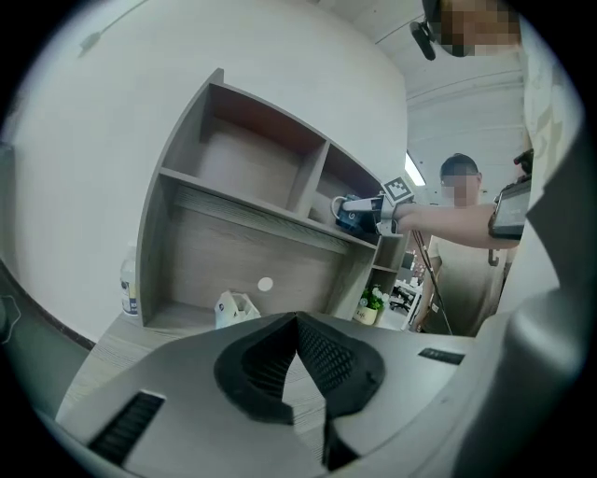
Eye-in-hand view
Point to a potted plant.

(x=370, y=303)

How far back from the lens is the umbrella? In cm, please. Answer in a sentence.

This photo doesn't show any umbrella.

